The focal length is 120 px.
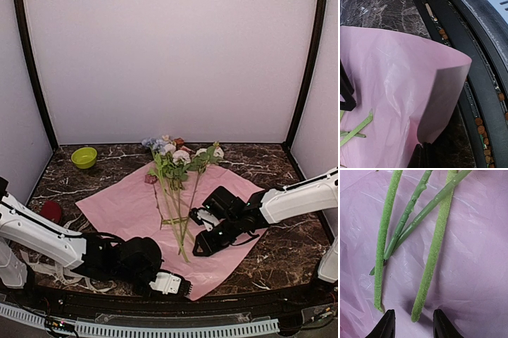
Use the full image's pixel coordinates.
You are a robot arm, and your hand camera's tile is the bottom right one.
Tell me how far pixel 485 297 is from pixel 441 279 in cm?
3.8

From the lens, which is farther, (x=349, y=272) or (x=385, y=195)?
(x=349, y=272)

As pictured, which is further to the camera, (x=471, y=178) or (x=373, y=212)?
(x=373, y=212)

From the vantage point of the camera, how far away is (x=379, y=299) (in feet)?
0.354

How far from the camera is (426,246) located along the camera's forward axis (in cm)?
8.9

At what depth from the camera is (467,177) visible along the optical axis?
7.3 centimetres

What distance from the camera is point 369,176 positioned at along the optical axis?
0.325 ft

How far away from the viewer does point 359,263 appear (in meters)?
0.113

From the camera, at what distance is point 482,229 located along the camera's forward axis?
0.075 meters

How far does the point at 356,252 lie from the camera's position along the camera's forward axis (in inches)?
4.47

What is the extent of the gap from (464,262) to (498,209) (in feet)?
0.150

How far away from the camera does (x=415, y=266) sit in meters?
0.093

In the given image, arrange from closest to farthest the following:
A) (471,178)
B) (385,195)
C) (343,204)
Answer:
(471,178)
(385,195)
(343,204)

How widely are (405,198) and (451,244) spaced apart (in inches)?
2.07

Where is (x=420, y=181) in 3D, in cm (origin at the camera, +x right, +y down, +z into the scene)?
(-0.2, -5.6, 8.1)

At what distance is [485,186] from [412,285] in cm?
9.6

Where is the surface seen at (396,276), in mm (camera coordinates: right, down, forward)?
(-24, 20, 100)
